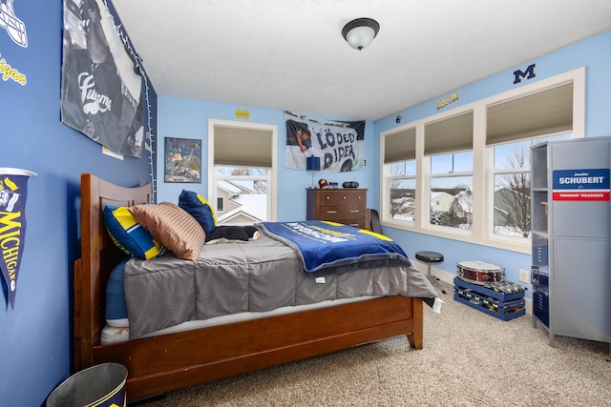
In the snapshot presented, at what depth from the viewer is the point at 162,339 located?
4.70 feet

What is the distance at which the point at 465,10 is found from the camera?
1.98 m

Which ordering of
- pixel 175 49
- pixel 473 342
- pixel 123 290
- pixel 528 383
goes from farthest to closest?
pixel 175 49 > pixel 473 342 > pixel 528 383 > pixel 123 290

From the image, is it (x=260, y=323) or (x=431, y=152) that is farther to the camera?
(x=431, y=152)

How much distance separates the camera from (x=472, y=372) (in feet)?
5.81

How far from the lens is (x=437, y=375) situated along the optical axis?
1740 mm

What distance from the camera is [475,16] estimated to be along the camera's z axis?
2.04 metres

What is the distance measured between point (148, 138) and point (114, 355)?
8.04ft

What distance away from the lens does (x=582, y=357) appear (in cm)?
193

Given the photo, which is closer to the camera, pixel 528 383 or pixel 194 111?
pixel 528 383

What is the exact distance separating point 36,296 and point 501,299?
3.22 m

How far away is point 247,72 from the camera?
2.99m

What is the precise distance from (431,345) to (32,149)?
257cm

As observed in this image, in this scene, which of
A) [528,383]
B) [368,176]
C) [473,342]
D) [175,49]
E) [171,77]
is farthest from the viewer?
[368,176]

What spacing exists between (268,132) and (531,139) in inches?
127

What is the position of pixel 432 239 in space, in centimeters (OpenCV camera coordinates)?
(175, 50, 381)

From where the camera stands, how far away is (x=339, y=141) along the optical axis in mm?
4664

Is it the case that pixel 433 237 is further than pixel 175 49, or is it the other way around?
pixel 433 237

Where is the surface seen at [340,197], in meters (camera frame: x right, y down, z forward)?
(0.53, -0.09, 4.22)

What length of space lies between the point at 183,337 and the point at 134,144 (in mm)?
1753

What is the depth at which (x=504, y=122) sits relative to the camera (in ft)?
9.66

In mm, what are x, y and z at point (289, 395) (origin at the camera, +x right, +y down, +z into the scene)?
(-89, 1086, 1567)

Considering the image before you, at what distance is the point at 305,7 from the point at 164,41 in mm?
1298
